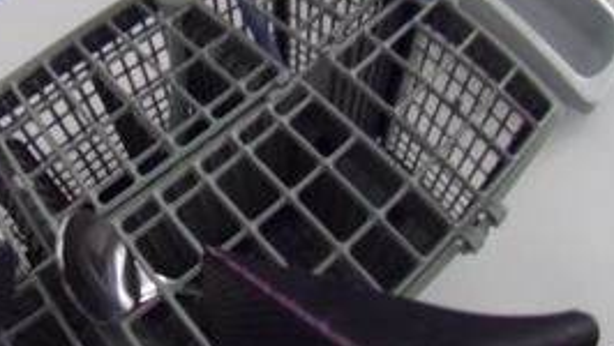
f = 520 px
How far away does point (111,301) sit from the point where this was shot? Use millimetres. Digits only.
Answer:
119
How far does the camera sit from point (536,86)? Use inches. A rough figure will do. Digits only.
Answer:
7
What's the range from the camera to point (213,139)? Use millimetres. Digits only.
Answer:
154
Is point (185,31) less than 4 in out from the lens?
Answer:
nope
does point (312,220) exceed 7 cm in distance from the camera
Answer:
yep
